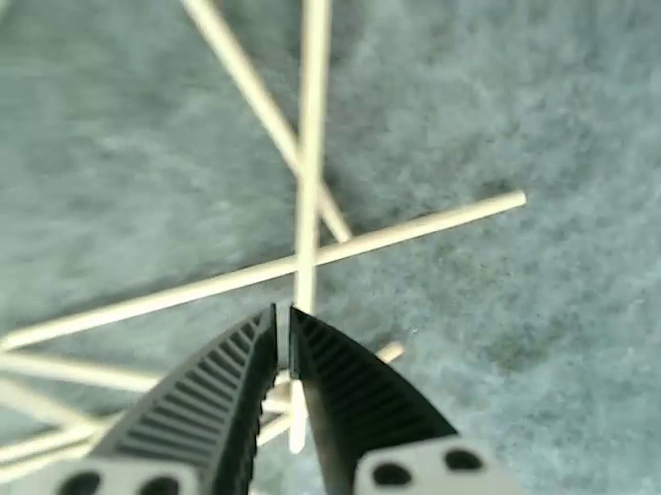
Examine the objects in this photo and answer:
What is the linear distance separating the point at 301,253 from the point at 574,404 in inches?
5.12

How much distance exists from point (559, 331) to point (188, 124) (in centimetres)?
15.1

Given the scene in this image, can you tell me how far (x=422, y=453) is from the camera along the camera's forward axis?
0.074 meters

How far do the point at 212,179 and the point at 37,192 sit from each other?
0.060 meters

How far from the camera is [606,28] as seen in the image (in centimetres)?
12.9

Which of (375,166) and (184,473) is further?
(375,166)

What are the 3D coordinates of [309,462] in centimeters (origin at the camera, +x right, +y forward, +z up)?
(-0.9, 21.0, -9.6)

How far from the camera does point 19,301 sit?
0.579 ft

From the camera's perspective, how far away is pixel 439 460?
0.239ft

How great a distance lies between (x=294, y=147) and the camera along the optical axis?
147mm

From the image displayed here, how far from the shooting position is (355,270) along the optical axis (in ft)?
0.548

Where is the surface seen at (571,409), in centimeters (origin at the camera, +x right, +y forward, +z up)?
(10.0, 19.3, -6.6)

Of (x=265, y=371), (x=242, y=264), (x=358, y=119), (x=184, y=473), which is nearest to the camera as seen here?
(x=184, y=473)

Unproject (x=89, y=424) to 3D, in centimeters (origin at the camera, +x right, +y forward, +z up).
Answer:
(-10.4, 20.3, -7.6)

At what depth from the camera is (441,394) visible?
192 millimetres

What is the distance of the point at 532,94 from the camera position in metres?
0.138

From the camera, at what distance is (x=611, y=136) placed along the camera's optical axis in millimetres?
143

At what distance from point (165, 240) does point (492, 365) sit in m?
0.133

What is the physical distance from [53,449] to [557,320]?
0.726 feet

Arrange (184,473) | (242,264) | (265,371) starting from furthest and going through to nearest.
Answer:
(242,264) → (265,371) → (184,473)

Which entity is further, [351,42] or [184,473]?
[351,42]

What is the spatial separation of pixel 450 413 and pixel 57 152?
0.580 ft

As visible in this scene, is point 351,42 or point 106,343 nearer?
point 351,42
